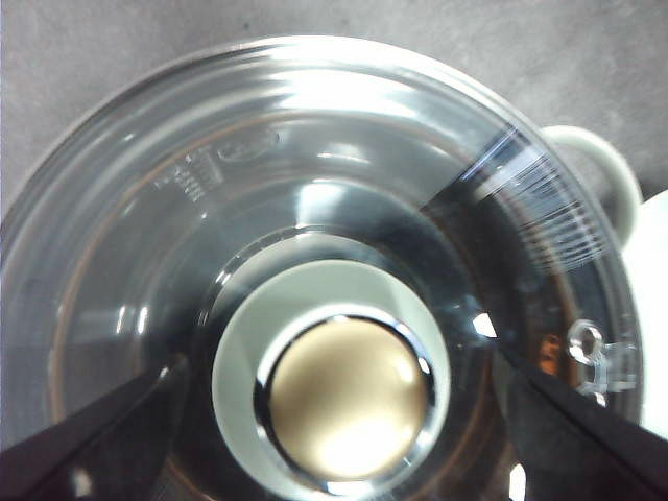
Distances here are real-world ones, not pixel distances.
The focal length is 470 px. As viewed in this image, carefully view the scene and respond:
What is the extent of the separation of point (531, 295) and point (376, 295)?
0.343ft

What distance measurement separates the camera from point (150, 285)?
22.8 cm

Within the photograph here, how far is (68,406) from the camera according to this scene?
18.5cm

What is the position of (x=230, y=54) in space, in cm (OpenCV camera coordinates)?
(-4.2, -7.0, 17.0)

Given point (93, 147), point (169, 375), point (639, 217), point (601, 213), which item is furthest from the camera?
point (639, 217)

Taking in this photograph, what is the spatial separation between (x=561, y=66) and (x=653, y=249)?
0.151m

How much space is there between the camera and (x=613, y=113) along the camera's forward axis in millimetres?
356

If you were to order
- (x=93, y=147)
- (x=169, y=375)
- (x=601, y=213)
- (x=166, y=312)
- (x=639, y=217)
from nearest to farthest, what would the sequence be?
(x=169, y=375) → (x=93, y=147) → (x=601, y=213) → (x=639, y=217) → (x=166, y=312)

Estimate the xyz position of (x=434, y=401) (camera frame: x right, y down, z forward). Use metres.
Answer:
(0.022, 0.039, 0.122)

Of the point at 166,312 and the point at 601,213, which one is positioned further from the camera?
the point at 166,312

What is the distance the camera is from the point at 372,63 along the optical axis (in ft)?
0.583

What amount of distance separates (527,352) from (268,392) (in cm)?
12.7

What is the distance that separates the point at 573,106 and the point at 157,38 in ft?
0.985

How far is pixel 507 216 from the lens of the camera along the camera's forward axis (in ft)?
0.676

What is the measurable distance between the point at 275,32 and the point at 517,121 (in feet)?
0.706

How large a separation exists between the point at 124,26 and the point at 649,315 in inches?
16.37

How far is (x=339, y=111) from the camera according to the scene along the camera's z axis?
0.189 m

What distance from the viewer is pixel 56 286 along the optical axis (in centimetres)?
17.7

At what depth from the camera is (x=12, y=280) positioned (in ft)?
0.535

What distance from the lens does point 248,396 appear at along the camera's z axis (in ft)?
0.441

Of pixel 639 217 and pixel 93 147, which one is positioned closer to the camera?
pixel 93 147

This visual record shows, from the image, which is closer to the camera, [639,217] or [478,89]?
[478,89]

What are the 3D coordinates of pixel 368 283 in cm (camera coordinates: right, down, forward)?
(0.6, 0.9, 13.1)
